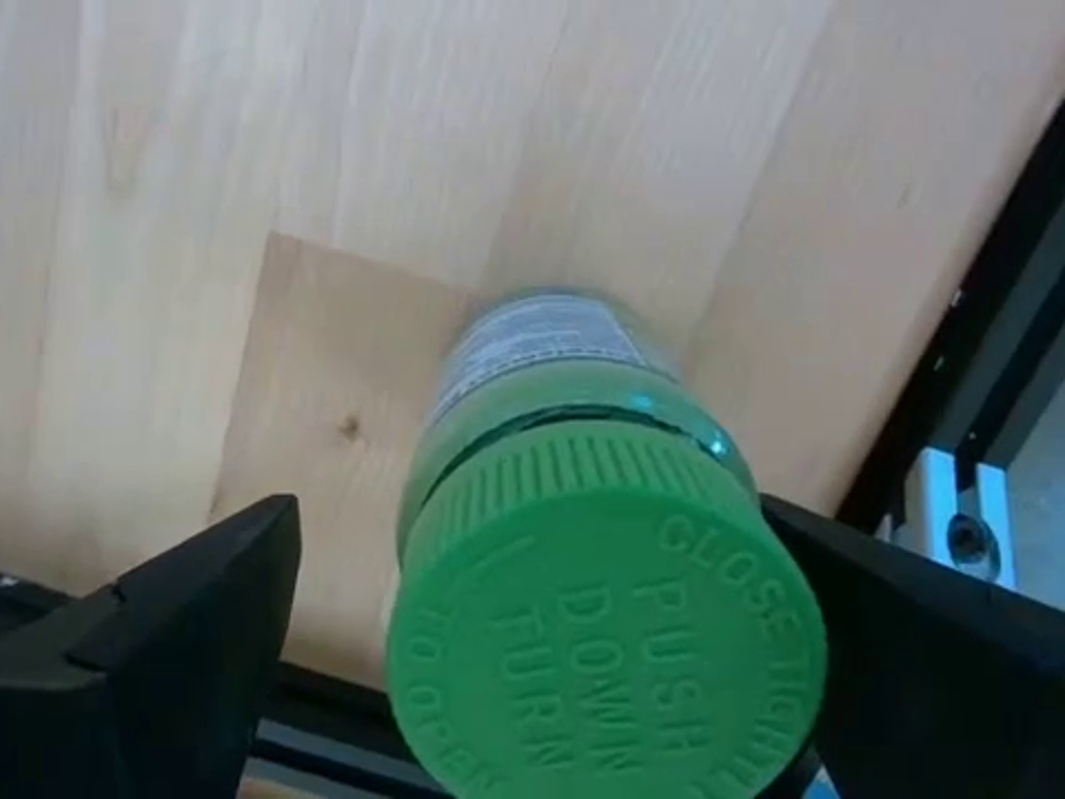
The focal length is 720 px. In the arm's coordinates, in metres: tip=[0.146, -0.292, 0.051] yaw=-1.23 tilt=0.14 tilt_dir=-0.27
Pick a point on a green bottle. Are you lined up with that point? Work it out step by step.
Green bottle: at (604, 644)
Going straight down, the gripper lands at: (506, 531)
Gap right in the picture ≈ 0.003 m
Gap up in the picture ≈ 0.004 m
Picture right, in the arm's axes = (cos(yaw), sin(yaw)) = (cos(-1.23), sin(-1.23)) = (0.334, -0.942)
Picture up, in the arm's axes = (-sin(yaw), cos(yaw)) = (0.942, 0.334)
Move = gap right × picture right + gap up × picture up = 0.003 × (0.334, -0.942) + 0.004 × (0.942, 0.334) = (0.005, -0.001) m
Target = tip + move = (0.146, -0.292) + (0.005, -0.001) = (0.151, -0.293) m
Length of the move = √(0.005² + (-0.001)²) = 0.005 m
Lined up (within 0.02 m)? 0.005 < 0.02, so yes
